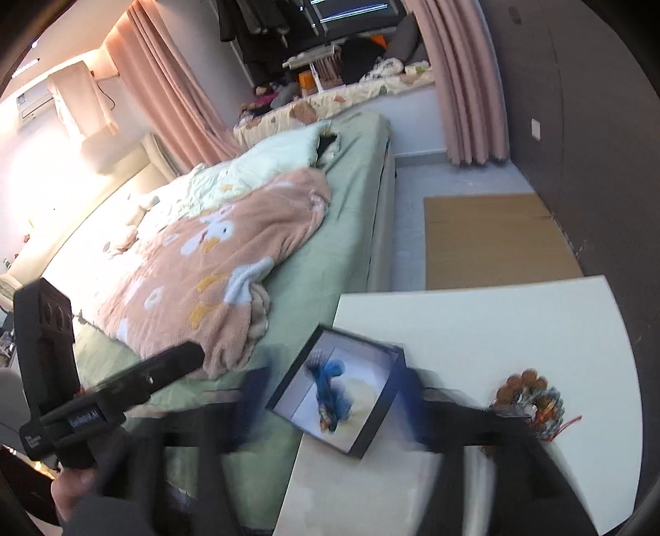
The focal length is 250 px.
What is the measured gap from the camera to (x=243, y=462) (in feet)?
0.830

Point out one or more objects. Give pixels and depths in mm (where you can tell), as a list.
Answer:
- blue braided bracelet (330, 386)
- black open box (384, 408): 214 mm
- white table (494, 325): 268 mm

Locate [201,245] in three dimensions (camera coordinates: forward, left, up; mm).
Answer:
(518, 291, 83)

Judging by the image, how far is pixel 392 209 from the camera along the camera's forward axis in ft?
3.330

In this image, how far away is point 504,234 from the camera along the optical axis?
91.0 cm

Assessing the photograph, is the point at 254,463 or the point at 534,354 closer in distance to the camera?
the point at 534,354

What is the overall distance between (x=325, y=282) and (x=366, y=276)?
0.124 metres

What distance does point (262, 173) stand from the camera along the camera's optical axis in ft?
2.583

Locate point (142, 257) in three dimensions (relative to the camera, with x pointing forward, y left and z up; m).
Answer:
(0.868, 0.805, 0.105)

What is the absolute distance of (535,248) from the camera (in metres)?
0.796

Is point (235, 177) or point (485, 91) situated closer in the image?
point (235, 177)

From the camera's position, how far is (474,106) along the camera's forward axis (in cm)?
101.1

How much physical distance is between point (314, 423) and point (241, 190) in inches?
31.70

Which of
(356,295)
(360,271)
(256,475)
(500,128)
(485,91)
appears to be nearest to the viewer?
(256,475)

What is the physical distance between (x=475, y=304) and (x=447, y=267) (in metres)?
0.683

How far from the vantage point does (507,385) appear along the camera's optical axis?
0.652 feet

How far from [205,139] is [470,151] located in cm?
195.8

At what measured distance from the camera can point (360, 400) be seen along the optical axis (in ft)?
0.777
